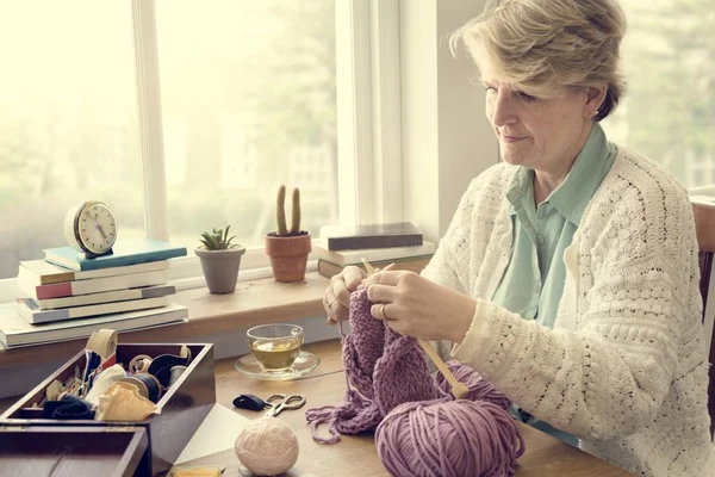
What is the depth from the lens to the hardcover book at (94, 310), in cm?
152.6
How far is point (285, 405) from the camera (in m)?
1.362
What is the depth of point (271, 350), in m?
1.472
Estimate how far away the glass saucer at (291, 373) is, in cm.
150.9
